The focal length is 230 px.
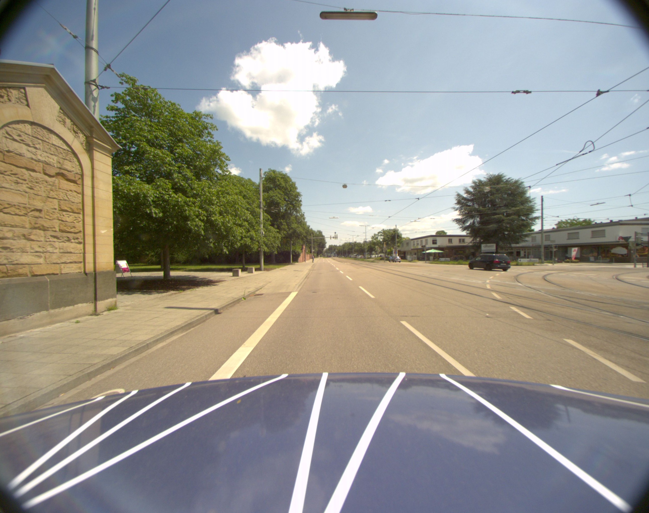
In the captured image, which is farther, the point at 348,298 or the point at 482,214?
the point at 482,214

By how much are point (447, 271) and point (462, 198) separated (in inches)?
1453

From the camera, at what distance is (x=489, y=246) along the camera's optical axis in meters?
47.4

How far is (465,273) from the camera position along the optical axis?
1911 centimetres

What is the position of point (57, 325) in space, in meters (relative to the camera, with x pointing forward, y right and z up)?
(4.95, -5.82, -1.45)

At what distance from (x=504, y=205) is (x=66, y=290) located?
191ft

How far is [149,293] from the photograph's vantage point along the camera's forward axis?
958cm

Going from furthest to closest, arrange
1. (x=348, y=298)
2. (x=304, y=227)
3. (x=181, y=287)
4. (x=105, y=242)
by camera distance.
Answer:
(x=304, y=227), (x=181, y=287), (x=348, y=298), (x=105, y=242)

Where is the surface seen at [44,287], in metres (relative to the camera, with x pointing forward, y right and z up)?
(4.75, -5.85, -0.58)

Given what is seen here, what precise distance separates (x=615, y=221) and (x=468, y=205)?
22356 mm

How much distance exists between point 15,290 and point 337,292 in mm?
8484

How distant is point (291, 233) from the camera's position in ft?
107

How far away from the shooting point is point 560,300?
799 centimetres

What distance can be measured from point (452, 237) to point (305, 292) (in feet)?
203

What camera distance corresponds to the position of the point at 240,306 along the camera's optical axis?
8.14m

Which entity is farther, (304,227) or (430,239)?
(430,239)

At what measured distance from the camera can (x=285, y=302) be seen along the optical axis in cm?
844

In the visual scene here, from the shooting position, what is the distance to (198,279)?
1498cm

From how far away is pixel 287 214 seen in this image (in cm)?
3430

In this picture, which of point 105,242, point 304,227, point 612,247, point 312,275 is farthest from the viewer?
point 612,247

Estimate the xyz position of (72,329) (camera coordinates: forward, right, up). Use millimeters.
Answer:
(4980, -5532, -1525)

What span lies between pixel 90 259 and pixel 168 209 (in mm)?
5033

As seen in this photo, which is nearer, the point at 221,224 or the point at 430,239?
the point at 221,224
